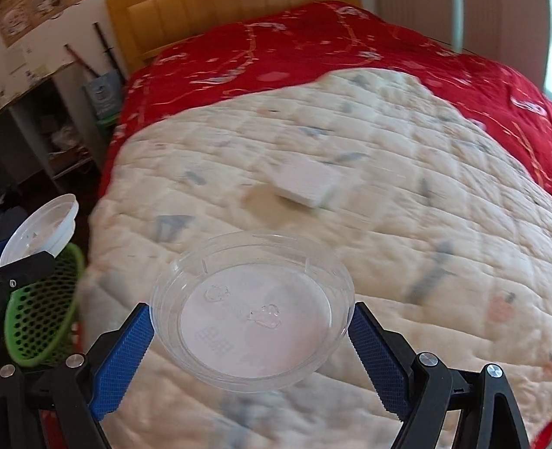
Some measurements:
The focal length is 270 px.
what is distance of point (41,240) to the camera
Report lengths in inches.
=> 6.7 inches.
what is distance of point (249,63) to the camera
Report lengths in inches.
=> 32.8 inches.
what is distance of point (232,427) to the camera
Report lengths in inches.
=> 5.6 inches.
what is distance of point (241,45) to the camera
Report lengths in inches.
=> 42.9 inches.
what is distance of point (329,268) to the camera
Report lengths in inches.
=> 5.7 inches.
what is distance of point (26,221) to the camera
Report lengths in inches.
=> 6.7 inches.
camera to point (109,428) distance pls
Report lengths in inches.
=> 5.9 inches.
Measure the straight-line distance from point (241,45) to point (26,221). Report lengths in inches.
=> 50.0 inches.
